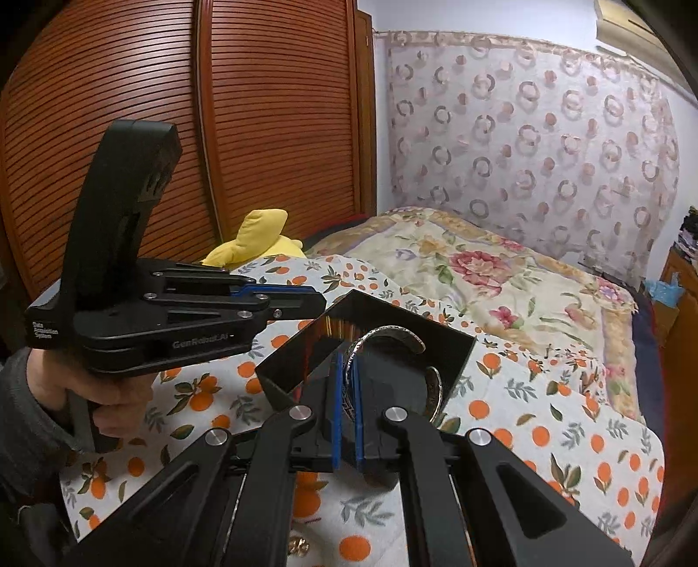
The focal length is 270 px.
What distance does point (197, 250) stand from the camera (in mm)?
796

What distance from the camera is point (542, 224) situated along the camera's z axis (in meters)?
1.49

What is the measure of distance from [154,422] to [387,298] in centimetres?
57.3

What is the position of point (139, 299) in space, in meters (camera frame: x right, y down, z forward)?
(-0.089, 0.002, 0.090)

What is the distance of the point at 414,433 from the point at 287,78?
108.2 centimetres

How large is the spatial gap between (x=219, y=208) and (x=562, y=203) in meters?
1.98

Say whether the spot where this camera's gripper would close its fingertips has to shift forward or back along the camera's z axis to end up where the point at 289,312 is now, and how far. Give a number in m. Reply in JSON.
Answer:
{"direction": "forward", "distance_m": 0.032}

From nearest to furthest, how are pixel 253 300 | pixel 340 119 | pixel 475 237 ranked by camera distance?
pixel 253 300, pixel 340 119, pixel 475 237

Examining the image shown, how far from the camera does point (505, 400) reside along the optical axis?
0.691 ft

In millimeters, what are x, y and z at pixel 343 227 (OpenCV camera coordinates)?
(-17, -302, 1191)

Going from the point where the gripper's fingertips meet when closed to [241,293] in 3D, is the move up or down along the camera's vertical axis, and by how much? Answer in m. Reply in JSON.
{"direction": "up", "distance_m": 0.037}

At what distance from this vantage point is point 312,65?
764mm

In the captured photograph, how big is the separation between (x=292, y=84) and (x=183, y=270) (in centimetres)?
98.2

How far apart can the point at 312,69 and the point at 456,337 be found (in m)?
1.11

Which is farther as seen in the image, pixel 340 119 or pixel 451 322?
pixel 340 119

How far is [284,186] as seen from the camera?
93.5cm

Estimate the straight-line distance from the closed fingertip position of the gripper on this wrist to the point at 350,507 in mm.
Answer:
119

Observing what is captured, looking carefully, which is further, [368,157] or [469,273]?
[368,157]

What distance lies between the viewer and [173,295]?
0.342 feet

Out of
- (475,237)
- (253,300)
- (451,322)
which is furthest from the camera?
(475,237)

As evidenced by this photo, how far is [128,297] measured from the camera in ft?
0.29

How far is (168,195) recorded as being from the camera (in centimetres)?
64.4

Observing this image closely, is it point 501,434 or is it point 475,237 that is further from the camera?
point 475,237

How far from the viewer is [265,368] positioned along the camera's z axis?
0.647 ft

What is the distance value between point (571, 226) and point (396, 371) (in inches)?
75.59

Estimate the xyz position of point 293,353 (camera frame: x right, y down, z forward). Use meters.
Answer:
(-0.045, 0.049, 0.221)

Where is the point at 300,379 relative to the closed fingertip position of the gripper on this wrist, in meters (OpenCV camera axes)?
(-0.044, 0.042, 0.109)
